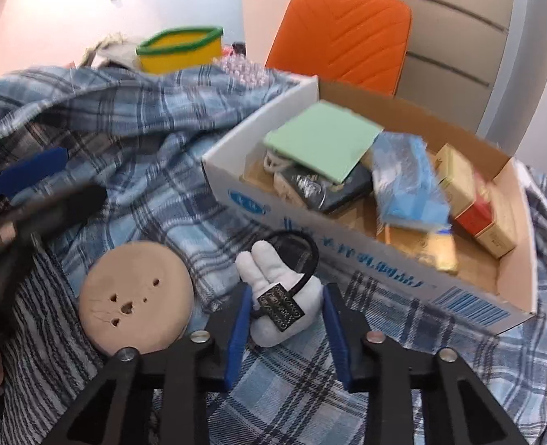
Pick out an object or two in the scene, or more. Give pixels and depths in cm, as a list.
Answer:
- cardboard box [365,266]: 14.0 cm
- small white plush rabbit [281,299]: 11.5 cm
- round tan cushion [135,297]: 12.7 cm
- blue plaid blanket [130,145]: 21.4 cm

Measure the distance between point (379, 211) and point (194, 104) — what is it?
0.22 m

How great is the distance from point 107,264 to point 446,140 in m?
0.32

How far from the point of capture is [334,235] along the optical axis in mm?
135

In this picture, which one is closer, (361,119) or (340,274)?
(340,274)

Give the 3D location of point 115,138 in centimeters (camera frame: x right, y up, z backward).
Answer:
(-17.8, 9.4, -22.9)

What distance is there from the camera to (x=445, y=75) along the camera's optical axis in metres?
0.63

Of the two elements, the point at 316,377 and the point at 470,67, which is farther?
the point at 470,67

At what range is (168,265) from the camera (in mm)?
143

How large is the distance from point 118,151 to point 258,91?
0.655ft

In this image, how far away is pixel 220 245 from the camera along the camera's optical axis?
166 millimetres

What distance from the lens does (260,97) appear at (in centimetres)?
30.0

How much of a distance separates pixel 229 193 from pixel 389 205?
104 mm

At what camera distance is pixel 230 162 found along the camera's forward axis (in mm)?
187

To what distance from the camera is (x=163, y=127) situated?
8.37 inches

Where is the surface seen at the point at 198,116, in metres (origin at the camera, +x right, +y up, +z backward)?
(-0.078, 0.110, -0.237)

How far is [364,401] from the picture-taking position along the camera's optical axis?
10.2 centimetres

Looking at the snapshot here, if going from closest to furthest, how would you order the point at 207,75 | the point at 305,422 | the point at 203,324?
1. the point at 305,422
2. the point at 203,324
3. the point at 207,75
